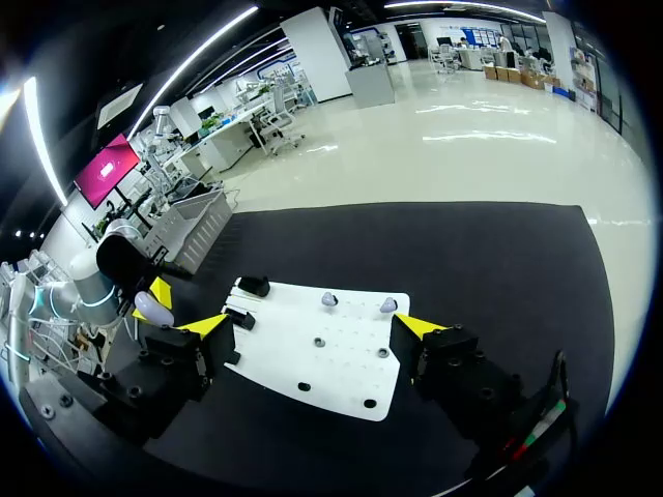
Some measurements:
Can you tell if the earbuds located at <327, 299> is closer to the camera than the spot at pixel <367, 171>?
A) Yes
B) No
A)
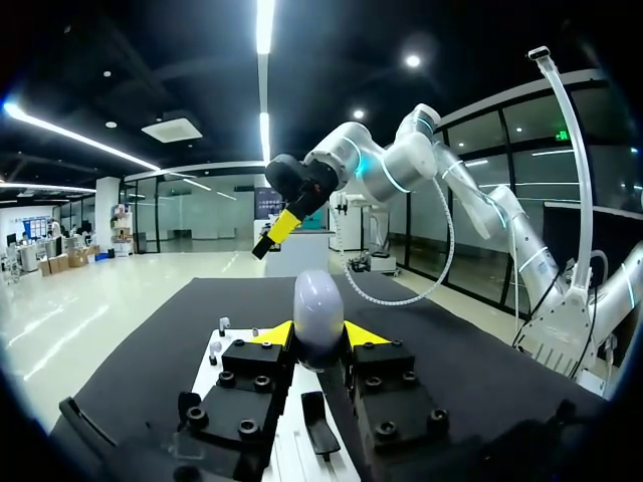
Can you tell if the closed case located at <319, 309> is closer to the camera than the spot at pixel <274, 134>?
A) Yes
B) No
A)
